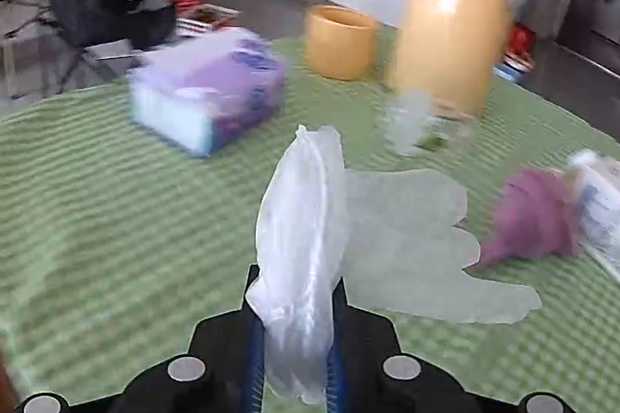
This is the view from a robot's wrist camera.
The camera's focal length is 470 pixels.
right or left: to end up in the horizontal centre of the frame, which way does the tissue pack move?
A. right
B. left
A.
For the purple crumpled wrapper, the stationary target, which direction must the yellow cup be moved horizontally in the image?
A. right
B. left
A.
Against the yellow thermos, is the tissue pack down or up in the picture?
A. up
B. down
B.
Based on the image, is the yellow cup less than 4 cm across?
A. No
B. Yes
A.
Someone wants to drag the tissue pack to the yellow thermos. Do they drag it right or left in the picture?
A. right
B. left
A.
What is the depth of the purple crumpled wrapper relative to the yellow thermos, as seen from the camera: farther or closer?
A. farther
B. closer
B.
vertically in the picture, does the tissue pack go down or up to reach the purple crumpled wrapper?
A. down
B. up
A.
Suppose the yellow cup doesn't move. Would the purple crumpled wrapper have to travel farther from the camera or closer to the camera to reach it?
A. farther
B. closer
A.
